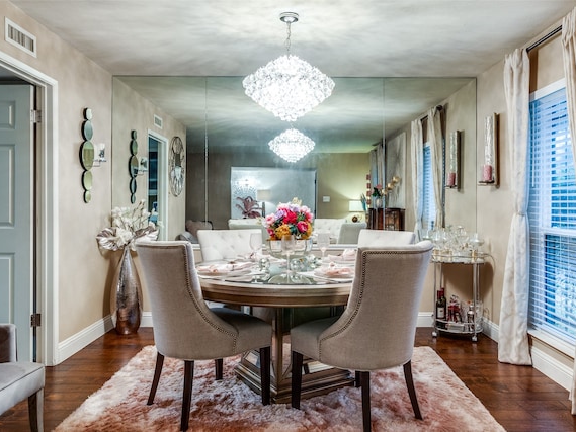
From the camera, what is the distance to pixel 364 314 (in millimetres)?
2223

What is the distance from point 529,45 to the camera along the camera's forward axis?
3419 mm

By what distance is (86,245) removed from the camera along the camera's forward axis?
3.98 metres

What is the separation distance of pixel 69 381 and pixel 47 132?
178cm

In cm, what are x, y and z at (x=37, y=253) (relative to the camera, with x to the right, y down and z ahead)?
(-184, 28, 343)

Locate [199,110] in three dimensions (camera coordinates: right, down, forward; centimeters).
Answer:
(-89, -107, 470)

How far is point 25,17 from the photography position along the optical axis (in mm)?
3104

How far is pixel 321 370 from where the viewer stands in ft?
9.48

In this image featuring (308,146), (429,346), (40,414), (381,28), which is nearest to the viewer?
(40,414)

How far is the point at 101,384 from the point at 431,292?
3.12 metres

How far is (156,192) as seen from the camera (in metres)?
4.86

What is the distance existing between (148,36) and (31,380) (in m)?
2.50

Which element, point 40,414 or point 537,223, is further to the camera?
point 537,223

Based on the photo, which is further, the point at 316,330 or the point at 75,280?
the point at 75,280

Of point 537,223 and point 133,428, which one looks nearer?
point 133,428

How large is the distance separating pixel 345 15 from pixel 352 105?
1.68 meters

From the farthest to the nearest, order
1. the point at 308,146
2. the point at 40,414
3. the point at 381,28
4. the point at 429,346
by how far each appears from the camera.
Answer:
the point at 308,146
the point at 429,346
the point at 381,28
the point at 40,414

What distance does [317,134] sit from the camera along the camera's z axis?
4.74m

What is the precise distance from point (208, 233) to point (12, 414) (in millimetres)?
1771

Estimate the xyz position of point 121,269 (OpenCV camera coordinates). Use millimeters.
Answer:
(-1524, 493, 4260)

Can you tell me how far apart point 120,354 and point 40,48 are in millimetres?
2354

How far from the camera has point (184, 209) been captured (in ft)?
15.7

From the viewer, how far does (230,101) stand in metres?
4.63
